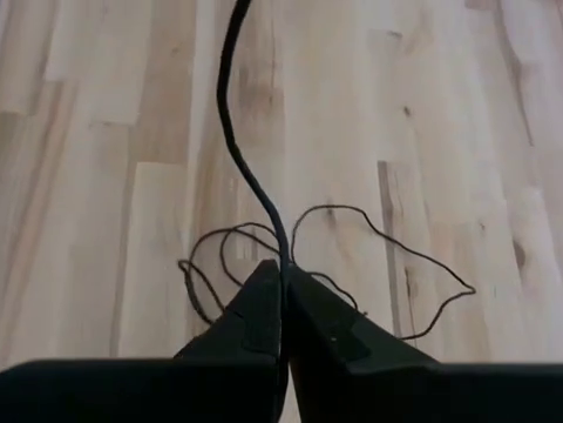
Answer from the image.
sensor-to-point column 494, row 44 distance: 18.0 in
farther item, point column 42, row 279 vs point column 62, row 69: point column 62, row 69
more distant of point column 109, row 107 / point column 470, row 67: point column 470, row 67
distant one of point column 401, row 233, point column 46, row 142: point column 401, row 233
Euclidean point column 470, row 67–point column 109, row 107: 15.0 in
point column 42, row 279 to point column 401, row 233 dist: 11.9 in
